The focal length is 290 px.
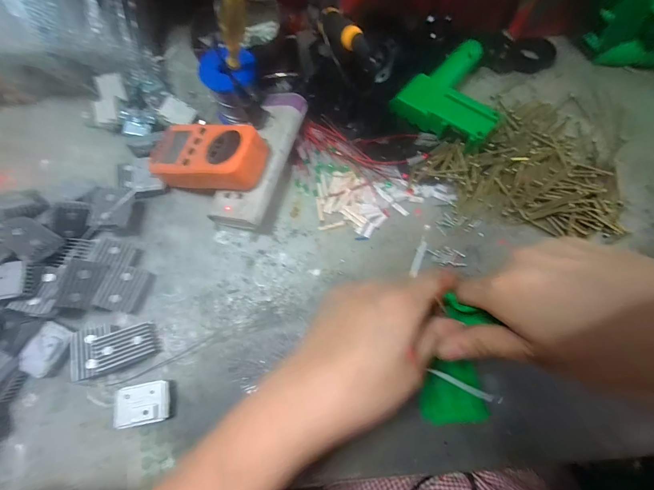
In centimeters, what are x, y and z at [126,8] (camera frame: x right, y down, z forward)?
(-25.0, -29.6, 35.8)

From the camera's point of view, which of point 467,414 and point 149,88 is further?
point 149,88

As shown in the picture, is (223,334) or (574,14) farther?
(574,14)

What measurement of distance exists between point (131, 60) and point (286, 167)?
24.0cm

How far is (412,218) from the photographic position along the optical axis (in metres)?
0.324

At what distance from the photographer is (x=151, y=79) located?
1.229 feet

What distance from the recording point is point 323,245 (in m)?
0.319

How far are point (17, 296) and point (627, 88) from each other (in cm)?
69.7

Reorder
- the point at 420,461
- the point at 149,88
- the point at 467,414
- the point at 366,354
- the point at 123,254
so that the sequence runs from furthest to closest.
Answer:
the point at 149,88 → the point at 123,254 → the point at 420,461 → the point at 467,414 → the point at 366,354

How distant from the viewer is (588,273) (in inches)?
5.49

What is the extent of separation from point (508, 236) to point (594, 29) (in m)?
0.298

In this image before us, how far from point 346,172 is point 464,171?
13.3cm

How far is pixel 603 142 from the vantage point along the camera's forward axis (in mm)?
346

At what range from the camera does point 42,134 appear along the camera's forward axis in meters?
0.376

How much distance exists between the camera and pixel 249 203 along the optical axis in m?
0.297

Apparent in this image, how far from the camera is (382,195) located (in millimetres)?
331

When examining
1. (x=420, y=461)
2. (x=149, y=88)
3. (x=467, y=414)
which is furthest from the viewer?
(x=149, y=88)

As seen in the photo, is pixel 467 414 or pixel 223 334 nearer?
pixel 467 414

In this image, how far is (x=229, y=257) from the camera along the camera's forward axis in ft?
1.039

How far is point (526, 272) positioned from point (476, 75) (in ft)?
1.160

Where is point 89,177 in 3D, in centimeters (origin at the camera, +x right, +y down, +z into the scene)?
(-28.6, -8.2, 34.6)

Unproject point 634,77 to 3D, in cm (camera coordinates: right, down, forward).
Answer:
(38.3, -20.9, 35.7)

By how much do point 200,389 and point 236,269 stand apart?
119 mm
